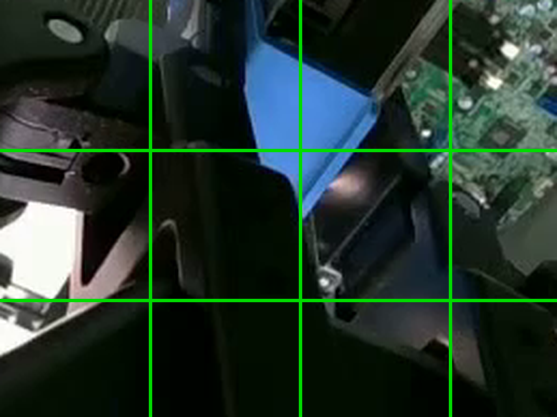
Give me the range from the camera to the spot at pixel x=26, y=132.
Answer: 105 mm
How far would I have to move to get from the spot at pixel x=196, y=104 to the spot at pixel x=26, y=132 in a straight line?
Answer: 22 mm
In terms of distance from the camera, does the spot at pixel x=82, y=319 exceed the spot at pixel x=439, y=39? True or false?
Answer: False
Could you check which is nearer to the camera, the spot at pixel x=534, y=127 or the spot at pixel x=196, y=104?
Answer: The spot at pixel x=196, y=104
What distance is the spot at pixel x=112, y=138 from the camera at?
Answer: 110 mm
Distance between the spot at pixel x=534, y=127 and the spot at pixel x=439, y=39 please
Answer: 87 mm
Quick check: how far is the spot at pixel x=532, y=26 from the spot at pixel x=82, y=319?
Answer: 446 mm
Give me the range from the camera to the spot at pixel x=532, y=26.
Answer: 480 mm
